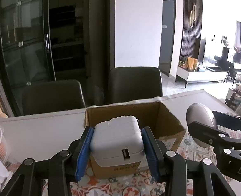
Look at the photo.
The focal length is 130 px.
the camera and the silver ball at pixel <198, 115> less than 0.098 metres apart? Nope
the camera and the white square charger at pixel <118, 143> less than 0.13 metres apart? Yep
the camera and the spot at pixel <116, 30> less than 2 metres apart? Yep
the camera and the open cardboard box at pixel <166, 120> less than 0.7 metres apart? Yep
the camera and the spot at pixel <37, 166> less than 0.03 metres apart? Nope
